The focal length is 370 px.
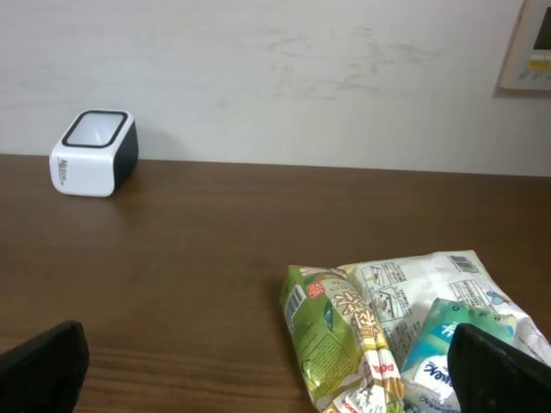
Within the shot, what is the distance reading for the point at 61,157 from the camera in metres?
0.49

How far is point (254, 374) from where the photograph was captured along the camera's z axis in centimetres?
28.1

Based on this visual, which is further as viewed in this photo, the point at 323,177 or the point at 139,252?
the point at 323,177

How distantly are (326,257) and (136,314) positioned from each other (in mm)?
202

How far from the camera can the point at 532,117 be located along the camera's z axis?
1.899 ft

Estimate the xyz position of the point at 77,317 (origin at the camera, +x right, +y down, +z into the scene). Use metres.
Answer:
(-0.174, 0.097, 0.321)

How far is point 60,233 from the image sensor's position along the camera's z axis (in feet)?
1.41

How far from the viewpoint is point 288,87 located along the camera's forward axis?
1.858ft

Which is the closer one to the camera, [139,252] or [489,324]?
[489,324]

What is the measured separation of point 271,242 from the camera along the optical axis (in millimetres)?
433

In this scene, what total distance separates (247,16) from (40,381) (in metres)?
0.54

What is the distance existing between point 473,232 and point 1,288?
52.6 cm

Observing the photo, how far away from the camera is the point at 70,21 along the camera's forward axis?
0.53 m

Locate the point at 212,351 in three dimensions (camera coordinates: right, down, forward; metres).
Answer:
(-0.050, 0.116, 0.296)

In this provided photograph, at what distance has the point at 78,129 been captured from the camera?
52.5cm

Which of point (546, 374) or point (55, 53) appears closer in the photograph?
point (546, 374)

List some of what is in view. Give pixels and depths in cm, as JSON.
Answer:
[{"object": "green pack", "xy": [330, 337], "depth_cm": 25.9}, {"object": "white pack", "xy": [419, 285], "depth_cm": 30.4}]

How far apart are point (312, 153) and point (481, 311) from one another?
1.347ft
